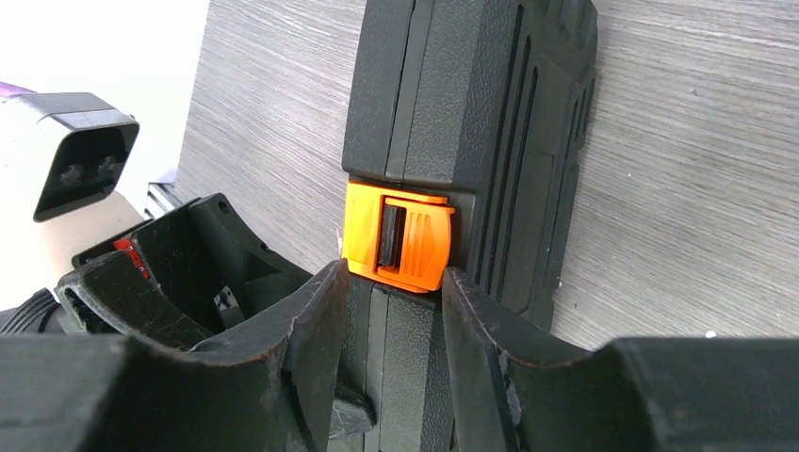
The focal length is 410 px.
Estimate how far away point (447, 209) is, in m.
0.143
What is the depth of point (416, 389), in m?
0.159
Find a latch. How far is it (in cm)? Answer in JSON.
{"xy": [398, 236], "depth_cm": 15.6}
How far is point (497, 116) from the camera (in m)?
0.144
